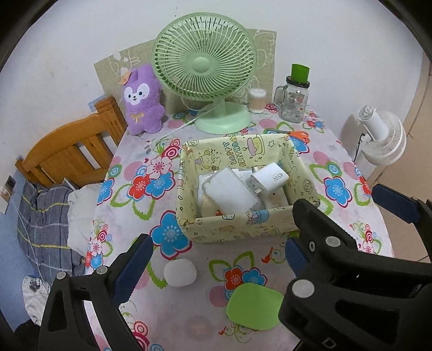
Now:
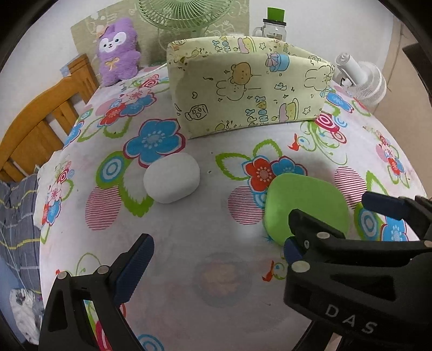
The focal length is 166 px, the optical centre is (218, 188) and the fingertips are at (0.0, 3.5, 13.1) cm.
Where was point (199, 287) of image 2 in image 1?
[187, 329]
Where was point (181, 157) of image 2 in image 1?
[186, 264]
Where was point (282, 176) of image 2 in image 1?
[246, 284]
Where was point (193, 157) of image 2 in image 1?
[194, 262]
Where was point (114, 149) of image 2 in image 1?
[142, 230]
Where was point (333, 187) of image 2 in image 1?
[280, 295]
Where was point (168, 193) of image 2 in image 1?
[177, 282]
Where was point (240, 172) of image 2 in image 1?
[221, 276]
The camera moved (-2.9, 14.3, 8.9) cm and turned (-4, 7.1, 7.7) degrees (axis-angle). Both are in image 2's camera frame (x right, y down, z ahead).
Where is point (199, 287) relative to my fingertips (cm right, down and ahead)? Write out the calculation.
Same point in image 1: (187, 329)
Lens distortion: too large to triangulate
Estimated depth ≈ 11.5 cm
Right of the camera ≈ -1.5 cm
Down from the camera ≈ 7.9 cm
Offset = (right, down, depth) − fingertips = (-1.5, 7.9, 11.5) − (0.0, 3.5, 13.1) = (-1.5, 4.4, -1.6) cm
Between the fingers? no
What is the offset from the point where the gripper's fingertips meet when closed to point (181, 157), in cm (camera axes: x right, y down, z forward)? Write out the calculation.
Same point in image 1: (186, 264)
Lens distortion: too large to triangulate
Estimated depth ≈ 15.7 cm
Right of the camera = (x − centre x) × depth / focal length = (181 − 218) × 15.7 / 166 = -3.5 cm
Down from the camera = (y − centre y) × depth / focal length = (157 − 188) × 15.7 / 166 = -2.9 cm
Offset = (right, down, depth) − fingertips = (-3.5, -2.9, 15.7) − (0.0, 3.5, 13.1) = (-3.5, -6.4, 2.6) cm
Between the fingers? no
